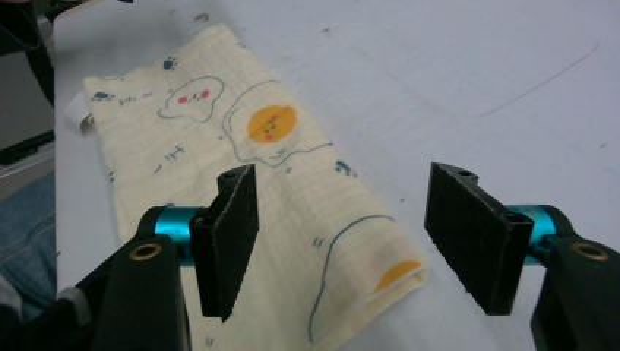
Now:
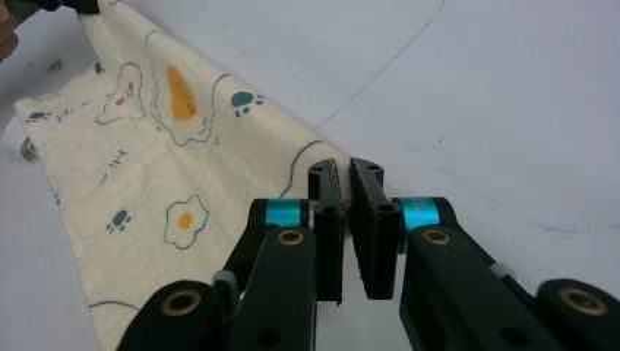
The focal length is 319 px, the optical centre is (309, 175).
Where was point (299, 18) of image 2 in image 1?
[455, 28]
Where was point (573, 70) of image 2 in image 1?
out of view
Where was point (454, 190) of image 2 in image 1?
[619, 185]
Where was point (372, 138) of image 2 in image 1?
[535, 133]
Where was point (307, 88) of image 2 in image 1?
[469, 84]
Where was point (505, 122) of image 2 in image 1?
out of view
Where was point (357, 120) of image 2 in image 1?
[520, 117]
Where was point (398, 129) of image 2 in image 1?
[560, 131]
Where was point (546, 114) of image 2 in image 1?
out of view
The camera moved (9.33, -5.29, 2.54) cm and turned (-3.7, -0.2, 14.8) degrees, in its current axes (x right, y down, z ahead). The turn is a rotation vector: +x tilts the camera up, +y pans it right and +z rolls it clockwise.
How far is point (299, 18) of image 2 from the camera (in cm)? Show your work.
Match in image 1: (455, 28)
Lens distortion: small
Without the rotation = (455, 28) rotated by (3.7, 0.2, -14.8) degrees = (415, -32)
Parallax in x = 415 − 299 = 116 px
Pixels from centre = 415 − 309 = 106 px
Depth = (focal length × move right − pixels from centre × move ahead) ÷ parallax = (319 × 9.33 − 106 × 2.54) ÷ 116 = (2976.27 − 269.24) ÷ 116 = 2707.03 ÷ 116 = 23.3 cm
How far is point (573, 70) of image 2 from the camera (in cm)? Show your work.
Match in image 1: out of view, so can't triangulate
Estimated depth ≈ 14.4 cm
